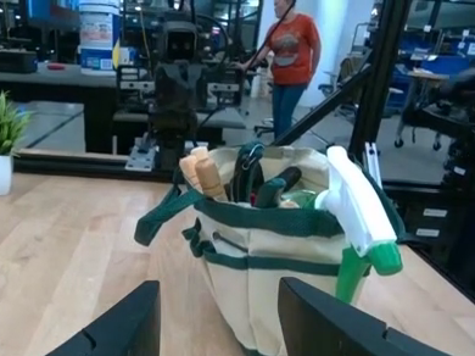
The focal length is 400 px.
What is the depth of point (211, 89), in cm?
57.5
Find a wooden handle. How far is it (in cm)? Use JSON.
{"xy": [207, 172], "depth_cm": 28.9}
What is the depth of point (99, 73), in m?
1.118
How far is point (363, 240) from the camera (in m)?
0.220
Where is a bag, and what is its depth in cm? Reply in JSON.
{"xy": [258, 245], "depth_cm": 27.9}
